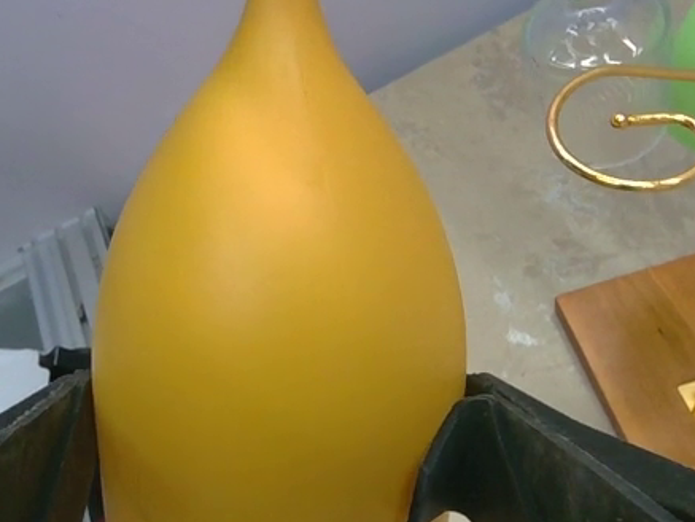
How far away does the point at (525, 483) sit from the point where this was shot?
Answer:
97 millimeters or so.
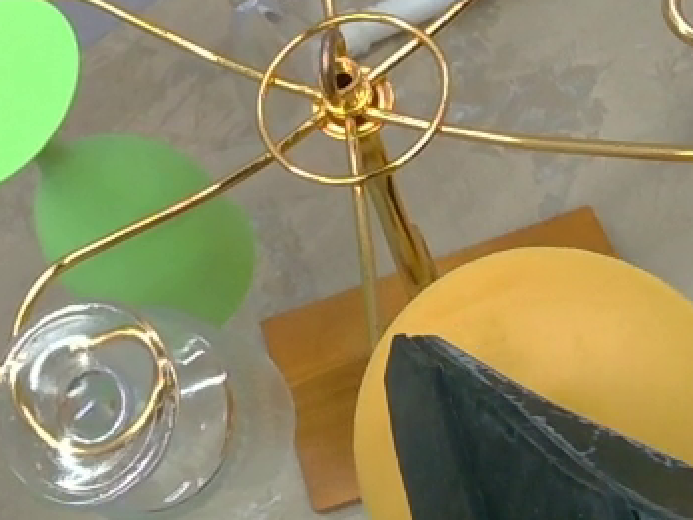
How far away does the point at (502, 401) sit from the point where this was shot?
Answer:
105 millimeters or so.
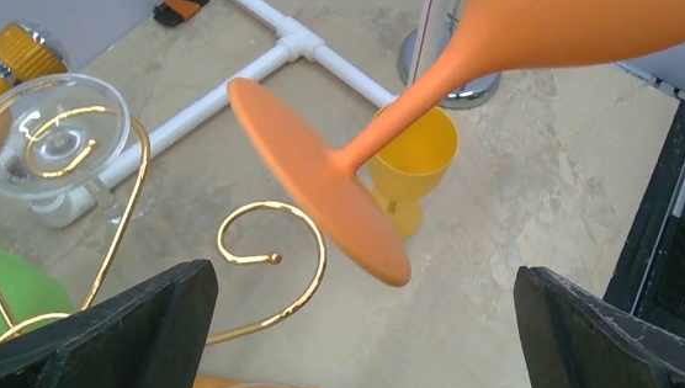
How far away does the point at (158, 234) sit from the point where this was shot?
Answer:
606 millimeters or so.
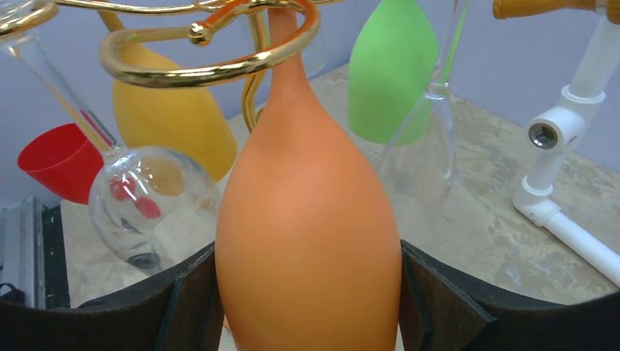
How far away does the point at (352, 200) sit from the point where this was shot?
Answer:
94 millimeters or so.
